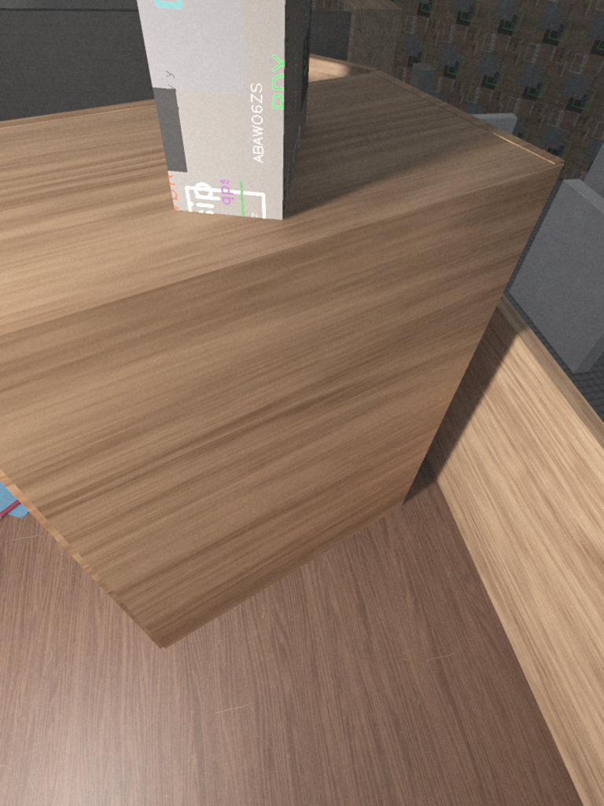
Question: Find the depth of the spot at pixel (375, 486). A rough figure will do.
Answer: 597 millimeters.

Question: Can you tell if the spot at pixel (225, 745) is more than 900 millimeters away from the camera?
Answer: No.

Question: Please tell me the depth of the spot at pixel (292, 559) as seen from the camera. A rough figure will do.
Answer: 623 millimeters.

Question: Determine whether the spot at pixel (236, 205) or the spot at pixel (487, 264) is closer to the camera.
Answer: The spot at pixel (236, 205).

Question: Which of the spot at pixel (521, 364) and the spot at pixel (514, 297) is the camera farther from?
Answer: The spot at pixel (514, 297).

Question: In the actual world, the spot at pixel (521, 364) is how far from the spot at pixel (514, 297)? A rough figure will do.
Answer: 2017 millimeters.

